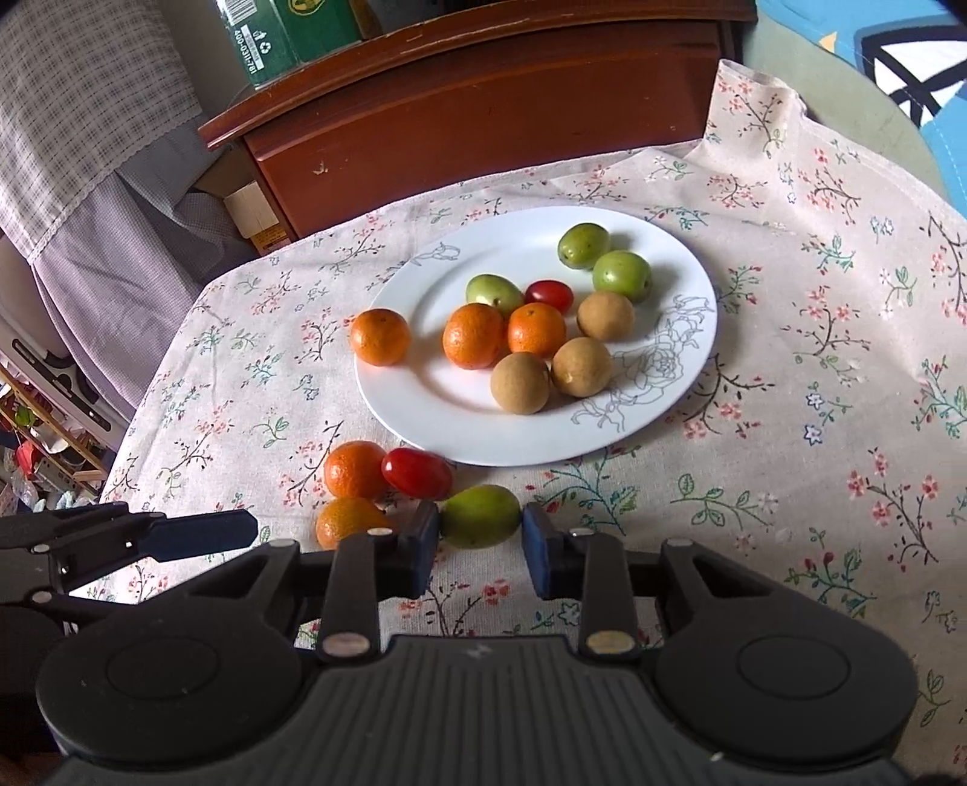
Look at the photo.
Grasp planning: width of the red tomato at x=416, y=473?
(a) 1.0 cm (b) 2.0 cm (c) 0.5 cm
b
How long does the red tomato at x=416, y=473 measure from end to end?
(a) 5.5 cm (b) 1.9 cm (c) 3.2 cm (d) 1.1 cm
c
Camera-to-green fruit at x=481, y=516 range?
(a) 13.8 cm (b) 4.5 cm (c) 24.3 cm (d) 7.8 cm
a
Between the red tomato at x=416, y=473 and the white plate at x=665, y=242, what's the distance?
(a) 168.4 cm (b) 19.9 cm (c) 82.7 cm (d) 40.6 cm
b
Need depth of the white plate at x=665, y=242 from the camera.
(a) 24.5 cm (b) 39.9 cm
a
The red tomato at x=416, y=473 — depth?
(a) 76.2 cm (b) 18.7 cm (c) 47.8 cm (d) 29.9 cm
b
